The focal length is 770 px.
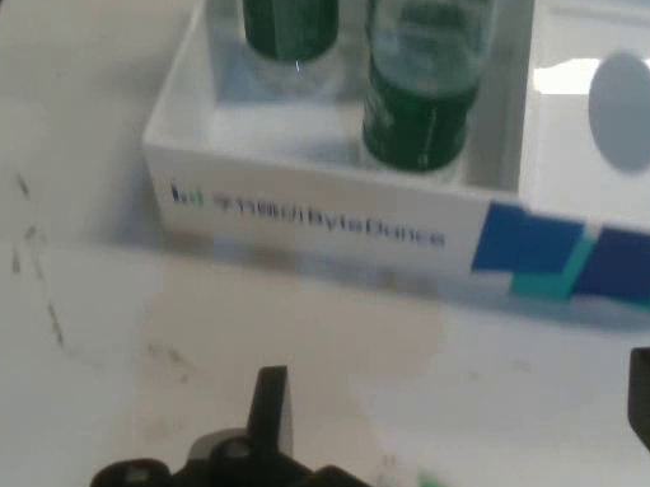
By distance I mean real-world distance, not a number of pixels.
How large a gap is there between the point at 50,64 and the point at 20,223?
135mm

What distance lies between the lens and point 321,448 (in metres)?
0.388

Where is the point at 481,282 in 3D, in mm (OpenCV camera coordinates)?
(89, 22, 438)

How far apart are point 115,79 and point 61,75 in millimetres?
37

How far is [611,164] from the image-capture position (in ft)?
1.302

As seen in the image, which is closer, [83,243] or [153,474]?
[153,474]

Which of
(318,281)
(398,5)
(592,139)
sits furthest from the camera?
(318,281)

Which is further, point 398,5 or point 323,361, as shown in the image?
point 323,361

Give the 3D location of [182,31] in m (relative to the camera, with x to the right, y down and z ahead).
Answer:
(-0.103, -0.154, 0.559)

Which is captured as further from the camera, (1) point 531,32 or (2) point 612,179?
(1) point 531,32

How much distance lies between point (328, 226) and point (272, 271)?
1.86 inches

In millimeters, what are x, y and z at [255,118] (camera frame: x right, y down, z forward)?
(-46, -83, 508)

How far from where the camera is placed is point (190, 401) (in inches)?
15.75

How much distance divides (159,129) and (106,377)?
5.29 inches

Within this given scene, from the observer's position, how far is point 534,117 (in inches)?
16.22

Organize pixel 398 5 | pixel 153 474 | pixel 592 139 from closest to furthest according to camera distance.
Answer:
pixel 153 474, pixel 398 5, pixel 592 139

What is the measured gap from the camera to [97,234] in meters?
0.458

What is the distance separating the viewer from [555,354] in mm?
420

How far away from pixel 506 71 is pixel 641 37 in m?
0.104

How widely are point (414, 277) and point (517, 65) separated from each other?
159 mm

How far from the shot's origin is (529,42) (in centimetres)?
44.9

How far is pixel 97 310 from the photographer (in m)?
0.429

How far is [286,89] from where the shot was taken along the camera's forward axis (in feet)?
1.682
